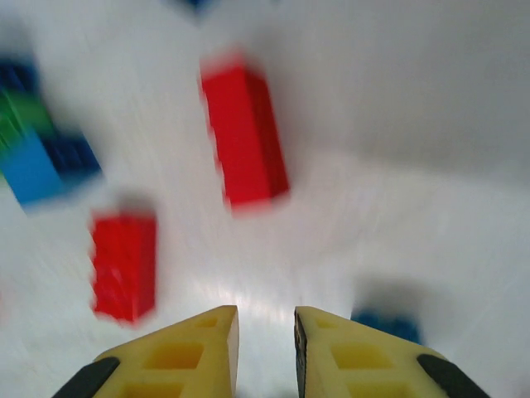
Q: Can the hand, opened 2.1 cm, get around the red lego near (124, 260)? Answer in JSON.
A: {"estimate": false}
Q: Along the viewing direction, how far away is the red lego near (124, 260)? Measure in cm. Roughly is fine. Answer in JSON.
A: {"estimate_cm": 18}
Q: Estimate the physical length of the red lego near (124, 260) from the picture. Measure in cm. Roughly is fine. Answer in JSON.
A: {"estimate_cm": 6}
